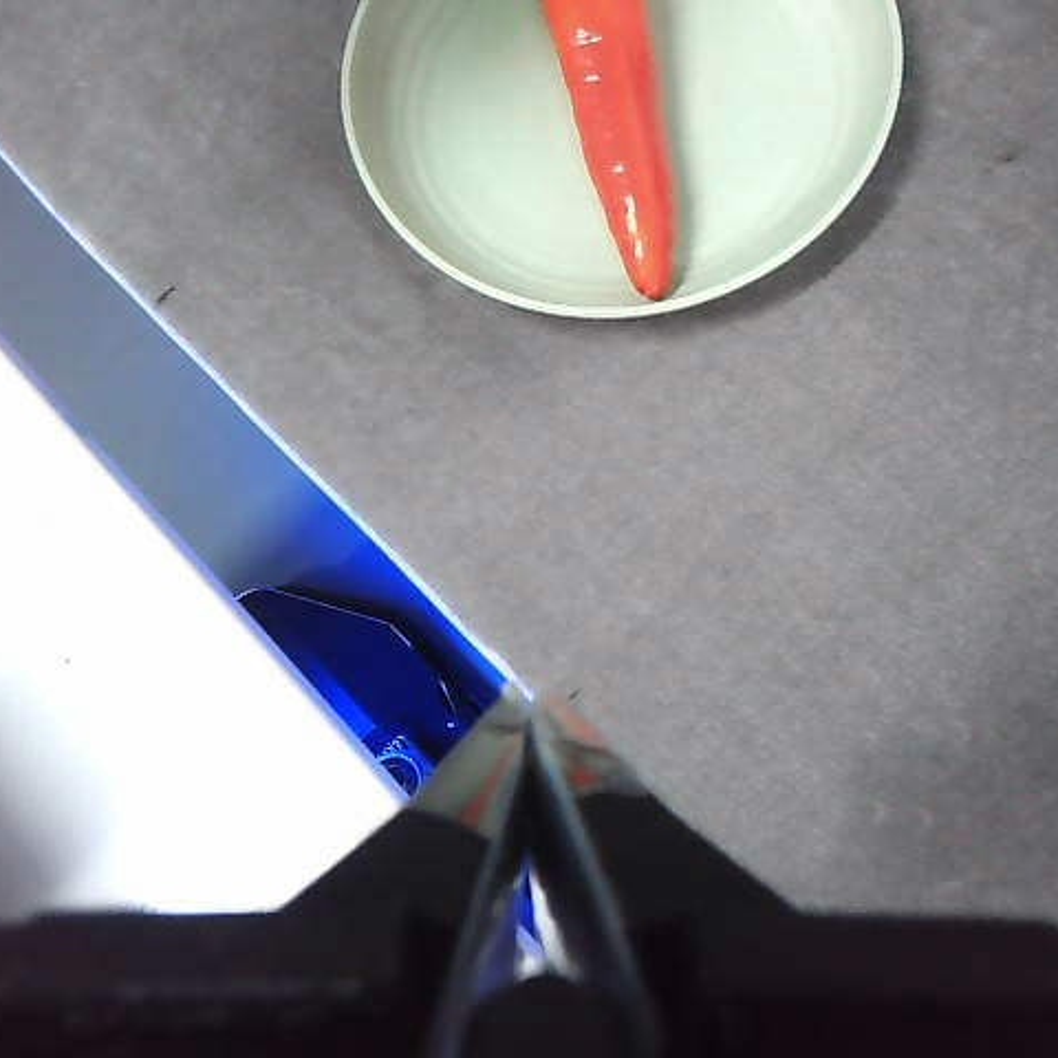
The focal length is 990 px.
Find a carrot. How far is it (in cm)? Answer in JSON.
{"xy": [598, 34], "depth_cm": 34.7}
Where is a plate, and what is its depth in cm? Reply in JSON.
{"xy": [781, 89], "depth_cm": 36.9}
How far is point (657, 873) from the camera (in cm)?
8.5
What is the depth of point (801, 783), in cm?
31.2
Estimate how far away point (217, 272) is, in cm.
37.9
